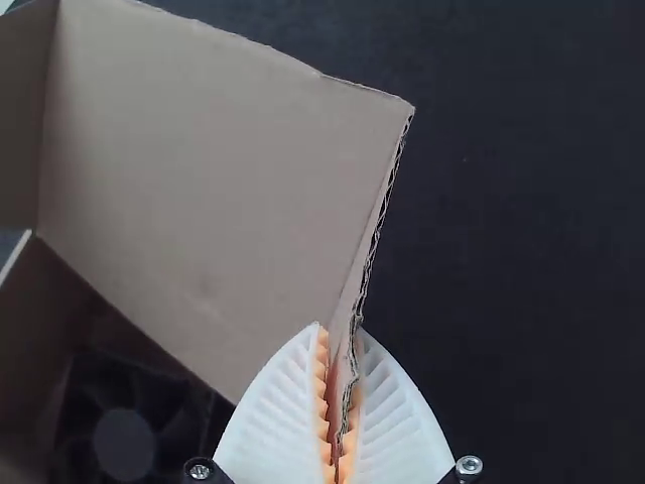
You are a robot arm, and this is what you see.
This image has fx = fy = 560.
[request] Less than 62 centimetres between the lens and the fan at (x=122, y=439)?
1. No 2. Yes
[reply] 2
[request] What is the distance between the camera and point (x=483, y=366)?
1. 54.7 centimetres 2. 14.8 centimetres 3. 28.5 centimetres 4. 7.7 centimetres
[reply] 3
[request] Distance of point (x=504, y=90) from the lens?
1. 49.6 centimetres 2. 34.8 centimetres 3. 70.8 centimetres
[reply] 2
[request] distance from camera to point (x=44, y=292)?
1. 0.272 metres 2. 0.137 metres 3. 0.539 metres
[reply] 1
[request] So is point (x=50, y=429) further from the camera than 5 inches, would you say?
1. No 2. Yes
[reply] 2
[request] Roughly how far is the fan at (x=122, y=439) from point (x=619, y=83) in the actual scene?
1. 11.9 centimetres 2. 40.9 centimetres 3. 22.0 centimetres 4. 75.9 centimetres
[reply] 2
